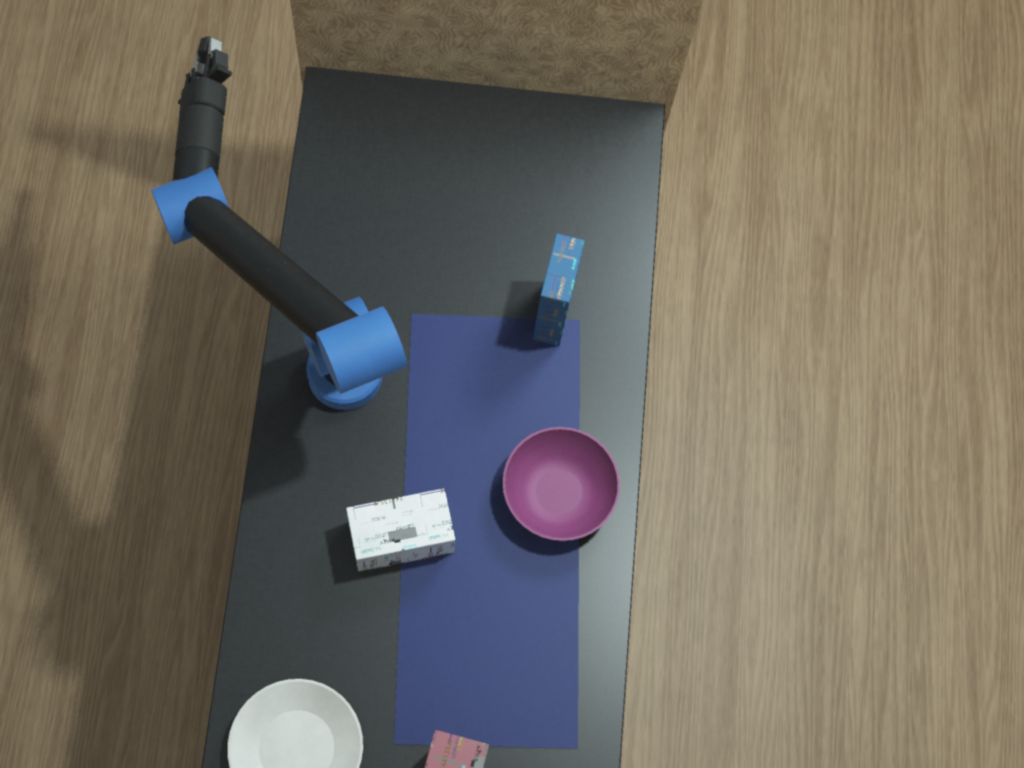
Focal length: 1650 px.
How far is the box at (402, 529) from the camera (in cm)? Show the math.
Real span ~ 12.5 cm
Opposite edges: (352, 539), (450, 520)
Apparent span = sqrt((450 - 352)**2 + (539 - 520)**2) = 100 px
Distance from the camera = focal length * real span / apparent span = 1650 * 12.5 / 100 = 206.2 cm
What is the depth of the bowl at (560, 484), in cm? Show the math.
Real span ~ 15.1 cm
Opposite edges: (503, 484), (619, 484)
Apparent span = 619 - 503 = 116 px
Distance from the camera = focal length * real span / apparent span = 1650 * 15.1 / 116 = 214.8 cm
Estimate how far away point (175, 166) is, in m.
2.134
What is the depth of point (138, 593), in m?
2.754
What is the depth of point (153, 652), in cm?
272.4
